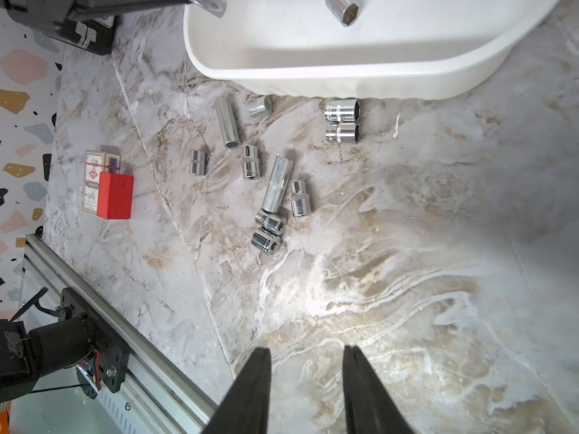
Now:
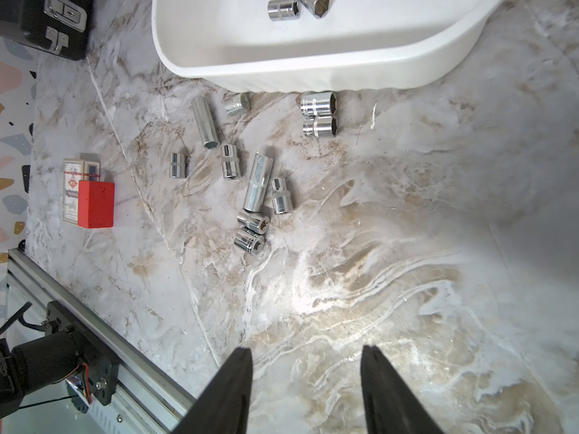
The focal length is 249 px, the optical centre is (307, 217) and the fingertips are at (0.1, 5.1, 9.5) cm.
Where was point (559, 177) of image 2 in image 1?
out of view
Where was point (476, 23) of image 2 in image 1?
[512, 42]
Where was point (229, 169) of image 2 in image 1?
[249, 169]
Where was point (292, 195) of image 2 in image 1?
[311, 199]
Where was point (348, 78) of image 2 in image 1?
[374, 88]
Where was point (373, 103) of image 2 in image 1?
[398, 112]
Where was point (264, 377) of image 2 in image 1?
[274, 376]
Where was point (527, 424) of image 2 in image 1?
out of view
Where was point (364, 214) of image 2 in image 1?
[383, 222]
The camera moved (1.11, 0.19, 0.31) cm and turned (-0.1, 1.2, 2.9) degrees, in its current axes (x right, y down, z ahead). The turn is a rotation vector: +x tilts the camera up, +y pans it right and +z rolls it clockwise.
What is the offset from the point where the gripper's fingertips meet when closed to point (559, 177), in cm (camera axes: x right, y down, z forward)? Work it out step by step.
Same point in image 1: out of view, so can't triangulate
Depth: about 14.5 cm
Right of the camera = (x - centre x) * depth / focal length = (559 - 307) * 14.5 / 249 = 14.7 cm
Down from the camera = (y - centre y) * depth / focal length = (177 - 217) * 14.5 / 249 = -2.3 cm
From the fingertips = (right, down, depth) - fingertips = (14.7, -2.3, 14.5) - (0.1, 5.1, 9.5) = (14.6, -7.4, 5.0) cm
Between the fingers? no
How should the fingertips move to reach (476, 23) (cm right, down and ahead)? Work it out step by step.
Same point in image 1: (512, 42)
Lens distortion: small
Corrected for the turn = (512, 42) rotated by (0.1, -1.2, -2.9) degrees = (495, 34)
Shift in x = 495 - 476 = 19 px
Pixels from centre = 495 - 307 = 188 px
Depth = (focal length * move right - pixels from centre * move ahead) / shift = (249 * 1.11 - 188 * 0.31) / 19 = (276.39 - 58.28) / 19 = 218.11 / 19 = 11.5 cm
Right of the camera: about 7.8 cm
Down from the camera: about -8.4 cm
From the fingertips = (right, down, depth) - fingertips = (7.8, -8.4, 11.5) - (0.1, 5.1, 9.5) = (7.7, -13.5, 2.0) cm
Between the fingers? no
